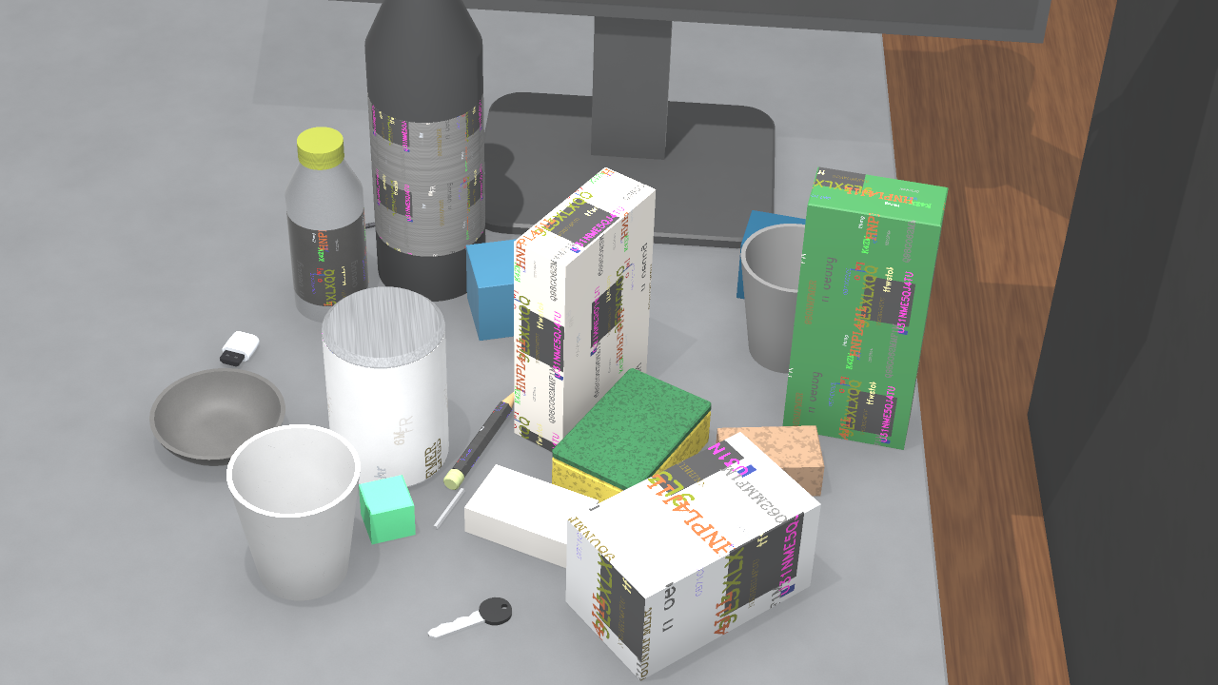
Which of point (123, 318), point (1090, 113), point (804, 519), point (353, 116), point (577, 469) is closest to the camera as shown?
point (804, 519)

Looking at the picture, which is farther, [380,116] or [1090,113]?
[1090,113]

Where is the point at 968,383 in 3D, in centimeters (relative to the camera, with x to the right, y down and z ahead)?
(42.7, 4.9, 247.1)

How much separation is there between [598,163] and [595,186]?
0.27 meters

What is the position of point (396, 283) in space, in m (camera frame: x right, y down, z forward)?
(-0.147, -0.040, 1.436)

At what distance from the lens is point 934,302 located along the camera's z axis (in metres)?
2.58

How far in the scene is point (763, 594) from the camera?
121.7cm

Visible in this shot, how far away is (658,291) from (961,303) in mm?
1201

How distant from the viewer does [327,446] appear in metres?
1.22

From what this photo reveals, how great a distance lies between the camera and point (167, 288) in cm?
144.0

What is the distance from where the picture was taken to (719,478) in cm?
121.3

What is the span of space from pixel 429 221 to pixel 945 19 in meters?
0.39

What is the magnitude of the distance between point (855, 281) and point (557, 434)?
0.697 ft

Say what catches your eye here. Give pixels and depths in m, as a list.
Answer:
- sponge (631, 437): 1.290 m
- box (524, 514): 1.254 m

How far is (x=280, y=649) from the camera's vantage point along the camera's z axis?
1.20m

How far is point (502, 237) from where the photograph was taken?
4.899ft

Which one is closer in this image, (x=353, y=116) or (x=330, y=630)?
(x=330, y=630)

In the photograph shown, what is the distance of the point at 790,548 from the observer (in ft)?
3.96
